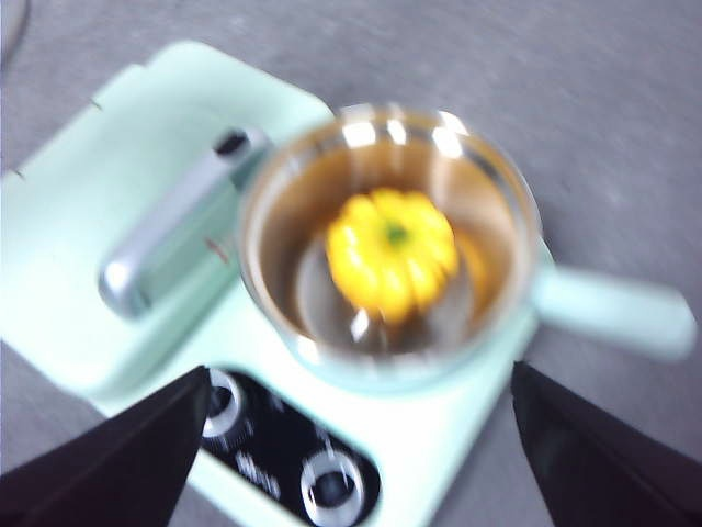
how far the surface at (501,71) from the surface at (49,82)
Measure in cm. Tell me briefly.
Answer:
Straight line: 46.1 cm.
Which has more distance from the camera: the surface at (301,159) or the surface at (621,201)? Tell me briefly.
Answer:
Looks like the surface at (621,201).
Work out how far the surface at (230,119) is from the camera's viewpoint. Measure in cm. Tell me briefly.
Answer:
Somewhere near 36.2 cm.
